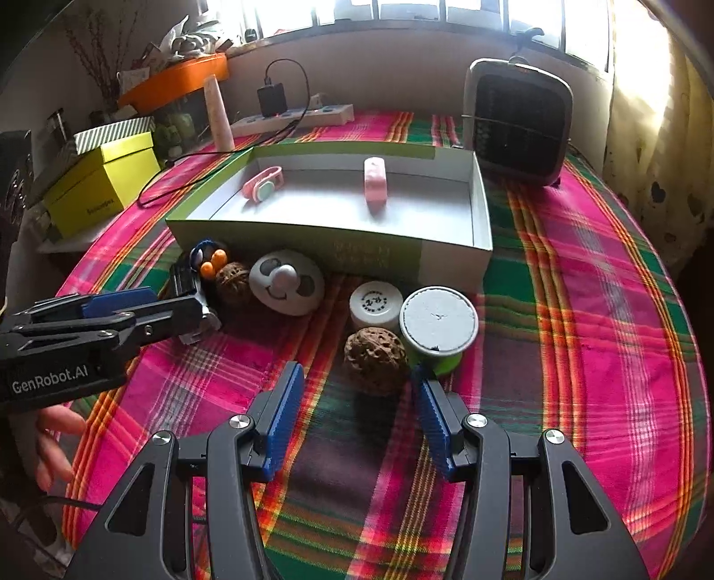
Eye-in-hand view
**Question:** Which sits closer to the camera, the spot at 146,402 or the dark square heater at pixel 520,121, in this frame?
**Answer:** spot at 146,402

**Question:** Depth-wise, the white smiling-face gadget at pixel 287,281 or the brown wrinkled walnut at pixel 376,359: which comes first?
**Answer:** brown wrinkled walnut

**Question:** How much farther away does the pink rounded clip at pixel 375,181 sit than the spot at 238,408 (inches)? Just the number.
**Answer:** 3.3

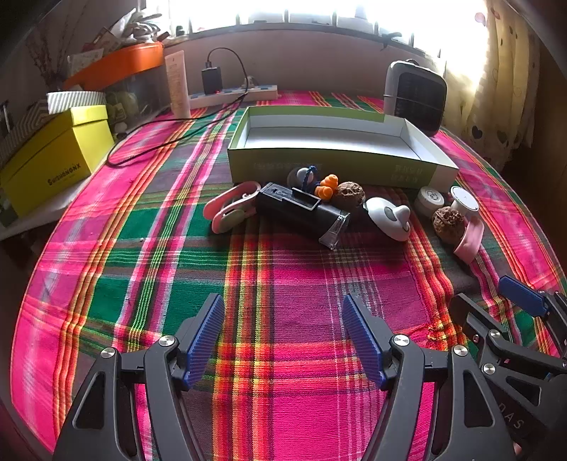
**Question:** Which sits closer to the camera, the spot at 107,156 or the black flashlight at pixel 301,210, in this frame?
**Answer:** black flashlight at pixel 301,210

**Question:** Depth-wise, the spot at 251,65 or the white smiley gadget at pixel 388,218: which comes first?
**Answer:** white smiley gadget at pixel 388,218

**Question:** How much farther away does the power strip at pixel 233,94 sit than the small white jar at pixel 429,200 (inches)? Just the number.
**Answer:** 9.3

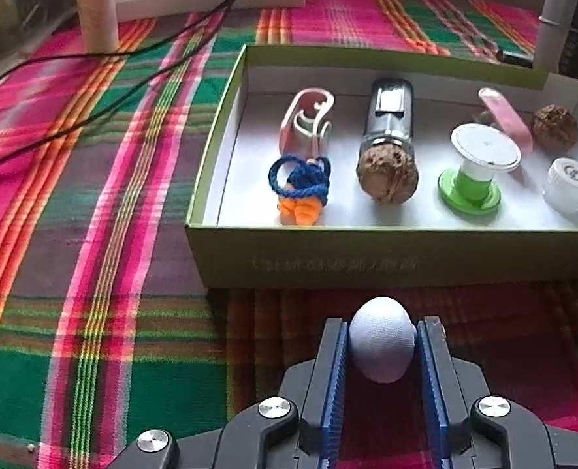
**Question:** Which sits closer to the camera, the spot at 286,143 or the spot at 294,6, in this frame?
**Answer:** spot at 286,143

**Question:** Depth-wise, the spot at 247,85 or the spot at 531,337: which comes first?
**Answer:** spot at 531,337

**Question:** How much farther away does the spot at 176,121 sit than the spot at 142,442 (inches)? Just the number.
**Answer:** 6.3

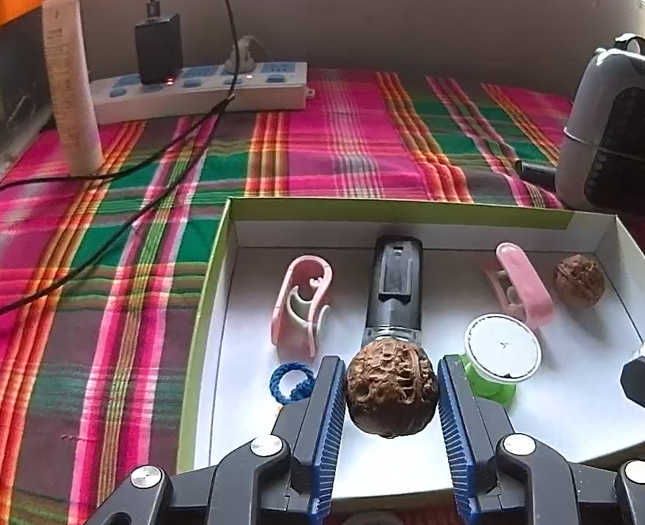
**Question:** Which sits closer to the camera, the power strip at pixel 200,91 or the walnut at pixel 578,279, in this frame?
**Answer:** walnut

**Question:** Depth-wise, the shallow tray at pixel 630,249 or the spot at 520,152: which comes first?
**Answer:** shallow tray at pixel 630,249

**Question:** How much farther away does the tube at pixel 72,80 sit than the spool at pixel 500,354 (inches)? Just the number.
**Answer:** 3.6

